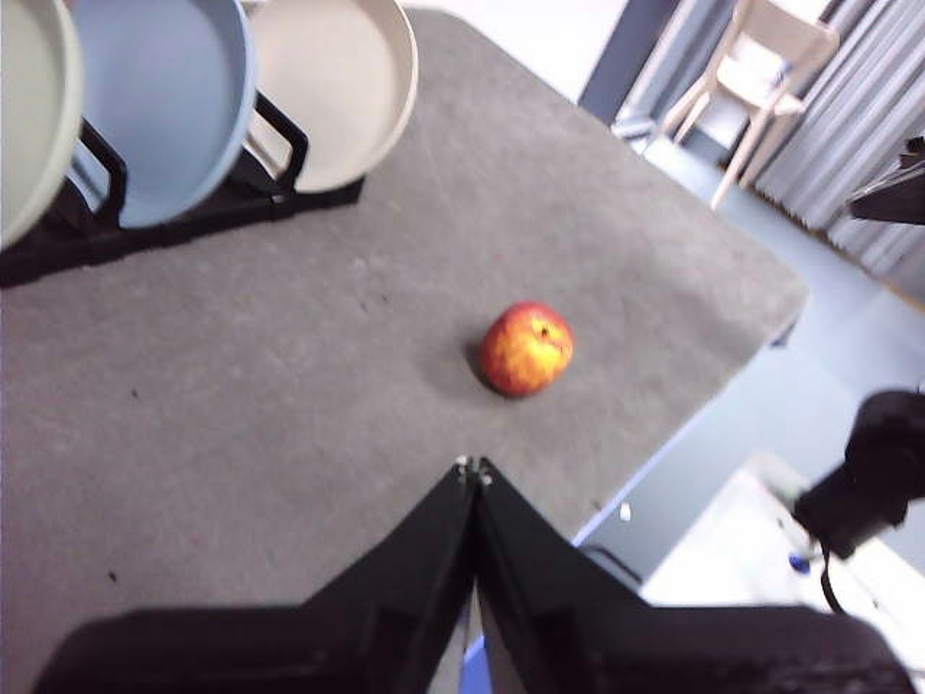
**Determine whether the apple is narrower than 20 cm.
A: Yes B: No**
A: Yes

**Which is the far one, the green plate or the apple?
A: the green plate B: the apple**
B: the apple

